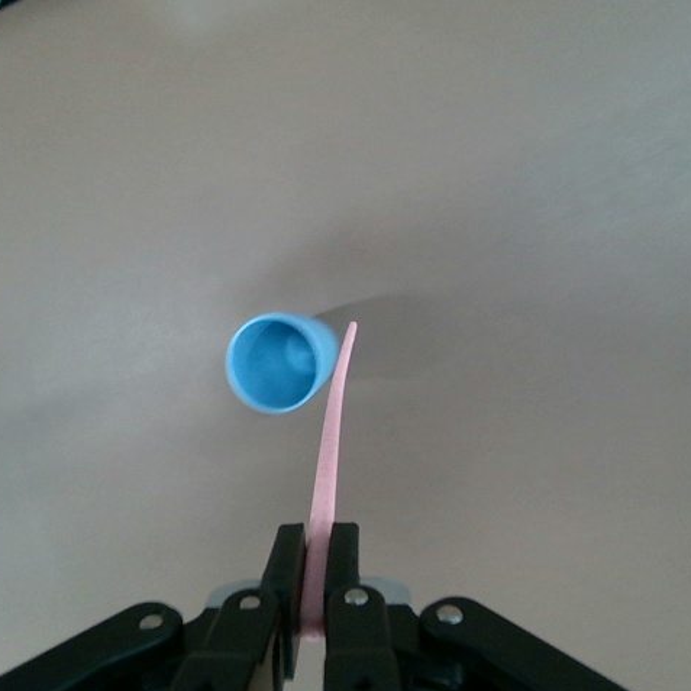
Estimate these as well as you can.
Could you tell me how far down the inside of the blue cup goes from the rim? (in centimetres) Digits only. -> 10.2
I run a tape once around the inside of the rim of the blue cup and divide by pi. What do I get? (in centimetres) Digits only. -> 7.2
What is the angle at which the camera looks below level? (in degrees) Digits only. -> 75
